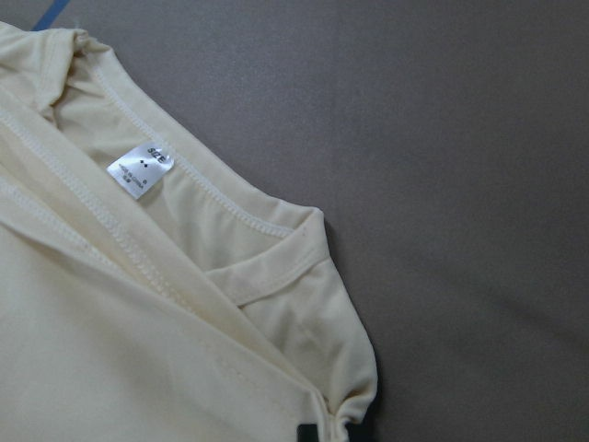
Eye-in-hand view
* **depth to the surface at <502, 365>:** 0.152 meters
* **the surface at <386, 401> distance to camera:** 0.159 meters
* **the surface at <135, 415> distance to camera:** 0.186 meters
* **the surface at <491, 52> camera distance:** 0.181 meters
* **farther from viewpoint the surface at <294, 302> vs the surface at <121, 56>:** the surface at <121, 56>
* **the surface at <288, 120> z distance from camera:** 0.198 meters
